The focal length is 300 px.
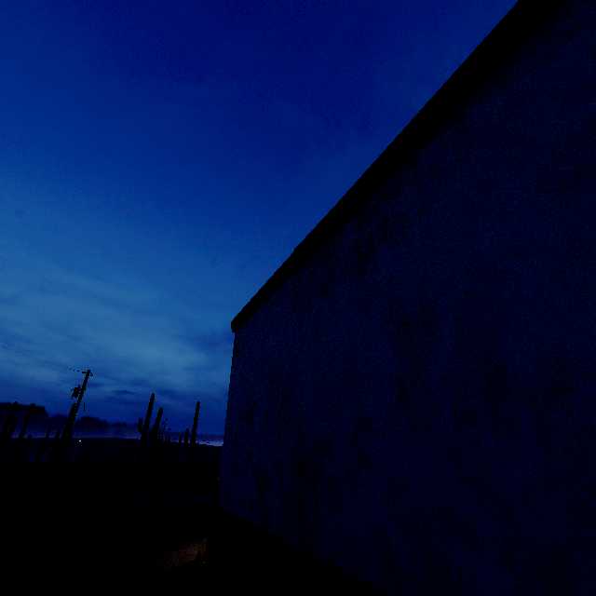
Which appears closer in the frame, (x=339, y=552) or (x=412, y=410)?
(x=412, y=410)

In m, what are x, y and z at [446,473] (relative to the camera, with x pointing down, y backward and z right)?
(1.03, -1.75, 0.87)

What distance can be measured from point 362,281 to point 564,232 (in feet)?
5.15

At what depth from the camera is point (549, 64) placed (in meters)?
1.76

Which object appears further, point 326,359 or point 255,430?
point 255,430

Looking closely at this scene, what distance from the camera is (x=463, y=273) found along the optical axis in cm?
195

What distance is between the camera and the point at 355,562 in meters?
2.20

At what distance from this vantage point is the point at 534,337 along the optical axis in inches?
59.7

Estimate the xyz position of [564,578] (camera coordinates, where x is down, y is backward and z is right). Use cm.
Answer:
(116, -123, 110)

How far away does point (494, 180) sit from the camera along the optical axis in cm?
190

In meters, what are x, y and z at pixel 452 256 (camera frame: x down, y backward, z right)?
(-0.29, -2.05, 1.06)

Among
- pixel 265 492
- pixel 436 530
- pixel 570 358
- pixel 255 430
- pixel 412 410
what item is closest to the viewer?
pixel 570 358

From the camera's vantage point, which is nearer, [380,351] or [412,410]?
[412,410]

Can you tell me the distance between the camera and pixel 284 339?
4184mm

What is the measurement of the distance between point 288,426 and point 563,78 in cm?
370

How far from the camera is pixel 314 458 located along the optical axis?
2936 millimetres

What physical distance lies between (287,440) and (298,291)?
1.86 metres

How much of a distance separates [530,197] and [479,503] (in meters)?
1.69

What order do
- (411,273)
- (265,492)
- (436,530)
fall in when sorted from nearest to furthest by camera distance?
(436,530), (411,273), (265,492)

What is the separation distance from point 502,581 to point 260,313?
173 inches

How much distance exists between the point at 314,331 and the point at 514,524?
2.35 m

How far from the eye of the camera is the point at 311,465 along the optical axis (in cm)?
295

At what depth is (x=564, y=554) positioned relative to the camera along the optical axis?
48.9 inches
